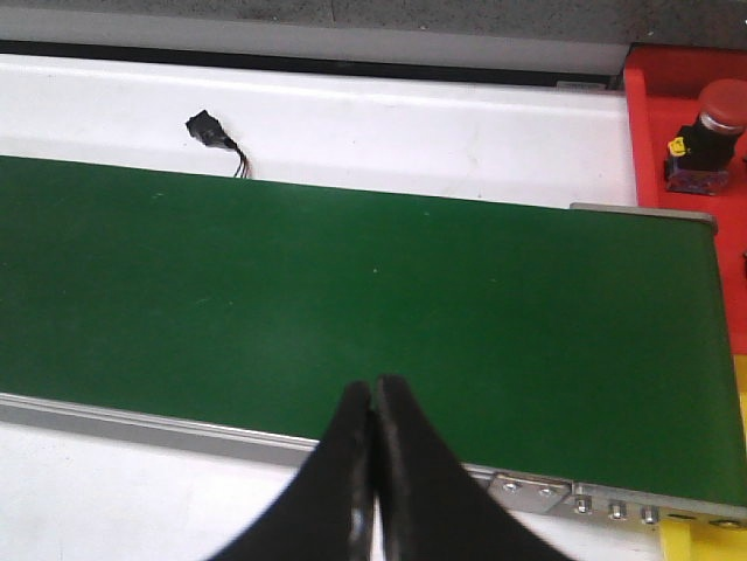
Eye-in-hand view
Question: If this photo were printed as a transparency, would the red tray at (665, 76) appear on the right or left when viewed face-down?
a. right
b. left
Answer: b. left

Question: If you ran np.flipud on the photo, which side would the red-capped button at (725, 96) appear on, right or left?
a. right
b. left
Answer: a. right

